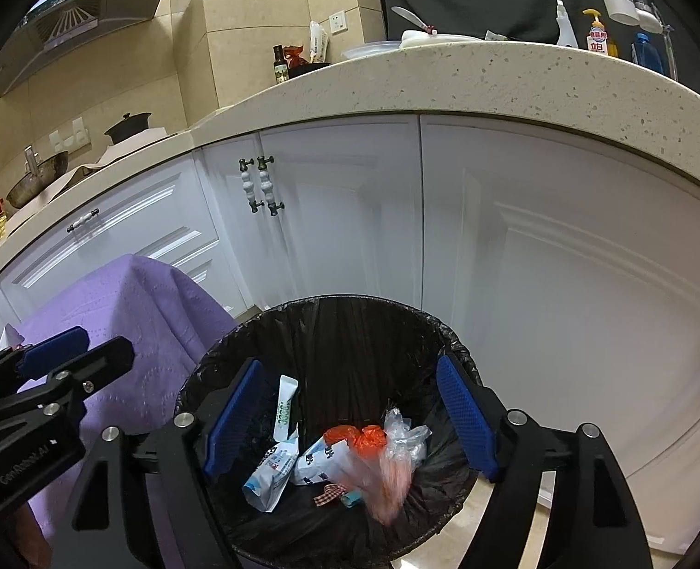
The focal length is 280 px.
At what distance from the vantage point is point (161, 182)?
661 millimetres

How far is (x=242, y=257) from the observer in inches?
34.68

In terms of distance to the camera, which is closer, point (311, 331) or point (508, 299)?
point (508, 299)

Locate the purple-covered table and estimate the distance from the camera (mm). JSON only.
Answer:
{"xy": [129, 302], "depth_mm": 277}

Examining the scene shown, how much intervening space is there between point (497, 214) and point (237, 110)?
45.4 centimetres

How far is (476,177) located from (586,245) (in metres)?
0.118

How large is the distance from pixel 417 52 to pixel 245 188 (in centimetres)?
43.7

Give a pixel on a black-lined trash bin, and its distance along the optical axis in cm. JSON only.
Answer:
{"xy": [346, 311], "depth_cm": 30.9}

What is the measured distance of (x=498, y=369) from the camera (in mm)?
315

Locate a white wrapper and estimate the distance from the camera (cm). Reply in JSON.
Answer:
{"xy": [287, 408], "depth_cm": 32.1}

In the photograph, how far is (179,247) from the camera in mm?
779

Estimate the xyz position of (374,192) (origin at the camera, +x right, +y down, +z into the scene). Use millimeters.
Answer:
(31, -114, 339)

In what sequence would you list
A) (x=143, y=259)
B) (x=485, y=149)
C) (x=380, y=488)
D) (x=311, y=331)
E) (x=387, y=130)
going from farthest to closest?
(x=143, y=259) > (x=311, y=331) > (x=387, y=130) > (x=380, y=488) > (x=485, y=149)

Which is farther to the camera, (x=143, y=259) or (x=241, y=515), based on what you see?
(x=143, y=259)

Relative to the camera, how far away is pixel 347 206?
391 millimetres

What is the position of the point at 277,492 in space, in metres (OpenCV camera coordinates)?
(-0.074, 0.211, 0.225)

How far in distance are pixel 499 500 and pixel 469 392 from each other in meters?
0.046

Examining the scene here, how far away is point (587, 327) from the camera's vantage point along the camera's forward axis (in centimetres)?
19.7

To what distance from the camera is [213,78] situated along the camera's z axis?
0.677 m

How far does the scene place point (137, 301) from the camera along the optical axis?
0.982 ft
